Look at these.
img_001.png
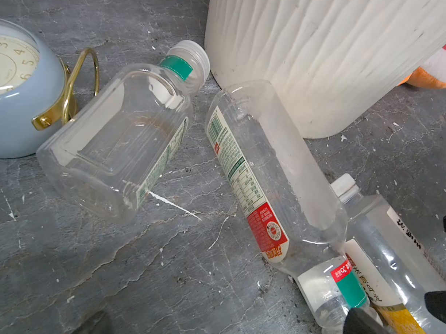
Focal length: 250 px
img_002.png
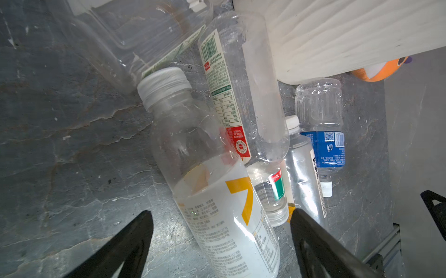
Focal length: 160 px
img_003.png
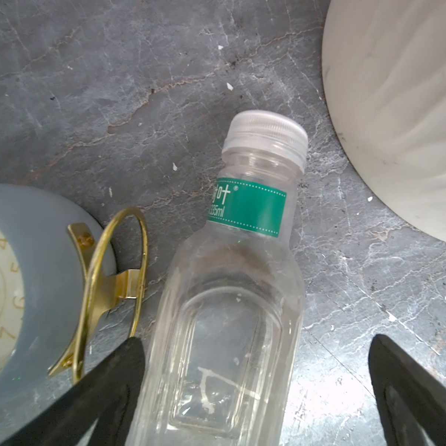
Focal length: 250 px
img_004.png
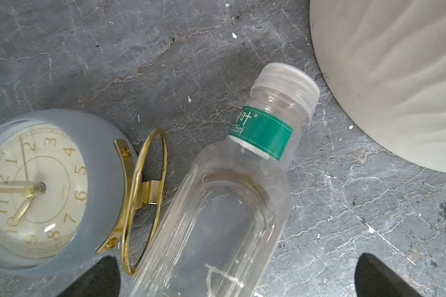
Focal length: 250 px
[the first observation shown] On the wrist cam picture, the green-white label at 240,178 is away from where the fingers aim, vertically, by 0.011 m up.
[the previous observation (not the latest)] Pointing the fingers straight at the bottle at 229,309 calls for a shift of 0.010 m left and 0.016 m up.
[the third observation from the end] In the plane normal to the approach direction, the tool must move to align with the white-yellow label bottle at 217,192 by 0.003 m left and 0.002 m up.
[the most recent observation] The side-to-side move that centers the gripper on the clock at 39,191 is 0.105 m left.
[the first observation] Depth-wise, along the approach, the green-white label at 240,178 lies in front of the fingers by 0.108 m.
